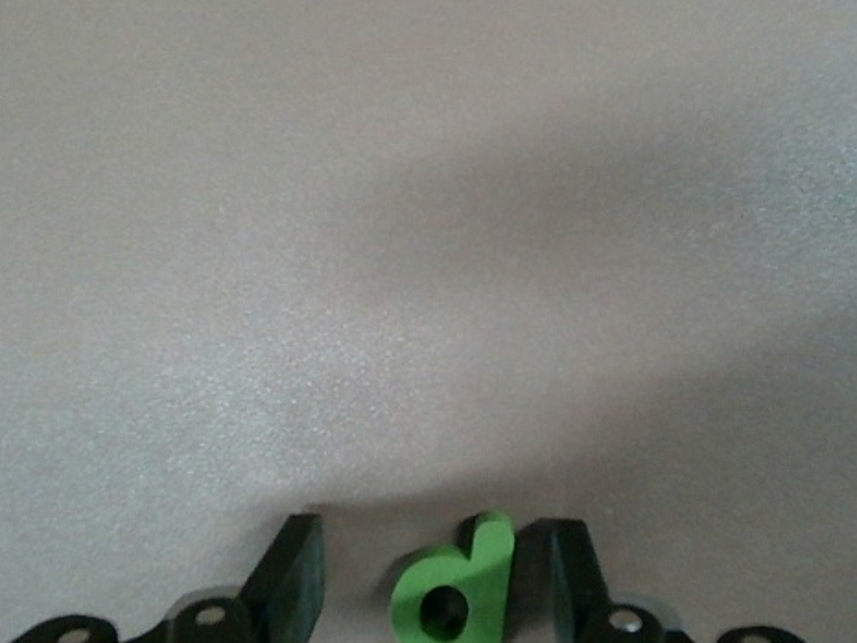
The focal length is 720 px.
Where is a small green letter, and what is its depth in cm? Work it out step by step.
Location: (450, 596)
Edge pixels: (399, 581), (505, 594)
Size in pixels = √((505 - 399)² + (594 - 581)²) = 107 px
True size ≈ 2.2 cm
Distance from the camera = focal length × true size / size in pixels = 720 × 2.2 / 107 = 14.8 cm
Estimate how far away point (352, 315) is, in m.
0.157
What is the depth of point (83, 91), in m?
0.159
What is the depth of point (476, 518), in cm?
15.4
